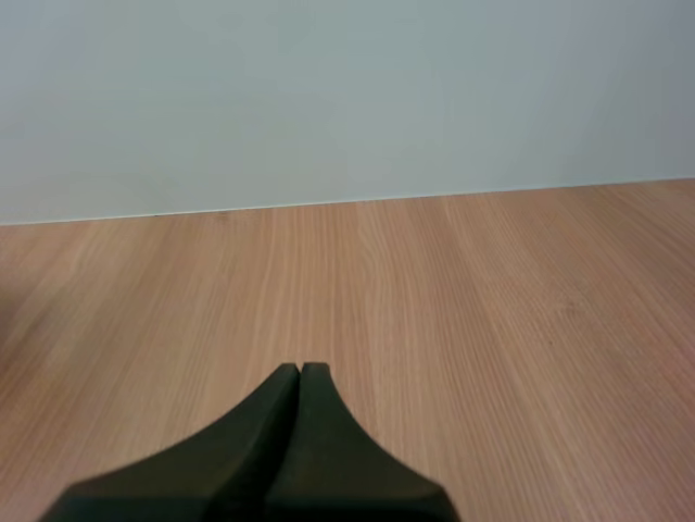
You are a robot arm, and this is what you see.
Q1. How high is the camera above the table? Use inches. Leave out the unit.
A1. 8

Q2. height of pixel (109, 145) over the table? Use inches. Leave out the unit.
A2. 3

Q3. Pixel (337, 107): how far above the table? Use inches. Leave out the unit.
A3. 4

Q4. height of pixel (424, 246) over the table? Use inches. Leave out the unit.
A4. 0

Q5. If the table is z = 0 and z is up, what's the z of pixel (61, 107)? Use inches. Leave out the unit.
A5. 4

